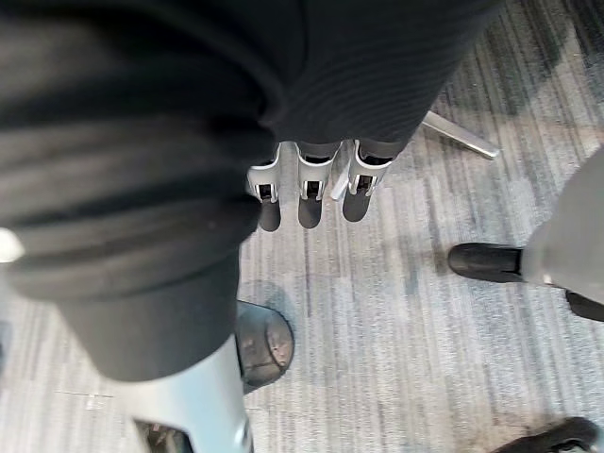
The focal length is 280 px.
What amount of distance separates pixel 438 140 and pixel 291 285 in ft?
1.482

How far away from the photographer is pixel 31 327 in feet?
3.990

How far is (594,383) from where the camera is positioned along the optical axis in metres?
0.423

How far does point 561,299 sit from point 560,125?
315 millimetres

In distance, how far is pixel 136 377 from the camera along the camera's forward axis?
5.7 cm

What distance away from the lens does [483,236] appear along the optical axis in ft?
1.734

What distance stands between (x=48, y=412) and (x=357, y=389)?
46.46 inches

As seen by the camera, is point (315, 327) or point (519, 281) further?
point (315, 327)

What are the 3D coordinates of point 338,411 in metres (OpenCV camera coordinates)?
(0.091, 0.352, 0.575)

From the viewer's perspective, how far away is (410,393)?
1.731 ft

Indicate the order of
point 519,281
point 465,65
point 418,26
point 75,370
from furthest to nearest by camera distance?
1. point 75,370
2. point 465,65
3. point 519,281
4. point 418,26

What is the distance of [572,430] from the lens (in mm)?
414

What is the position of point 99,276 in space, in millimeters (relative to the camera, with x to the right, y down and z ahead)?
(-33, 7, 48)

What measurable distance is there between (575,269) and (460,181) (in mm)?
356

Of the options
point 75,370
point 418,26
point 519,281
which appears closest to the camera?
point 418,26

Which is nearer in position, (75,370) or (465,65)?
(465,65)

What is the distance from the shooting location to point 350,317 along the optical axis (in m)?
0.601

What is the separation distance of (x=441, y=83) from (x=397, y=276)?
55.0 cm

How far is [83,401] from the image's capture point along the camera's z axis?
94.7cm

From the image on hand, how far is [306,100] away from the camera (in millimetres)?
63

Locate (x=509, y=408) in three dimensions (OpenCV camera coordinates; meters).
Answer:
(0.355, 0.281, 0.463)

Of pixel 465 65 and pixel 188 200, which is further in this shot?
pixel 465 65

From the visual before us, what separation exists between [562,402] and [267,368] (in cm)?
48.9
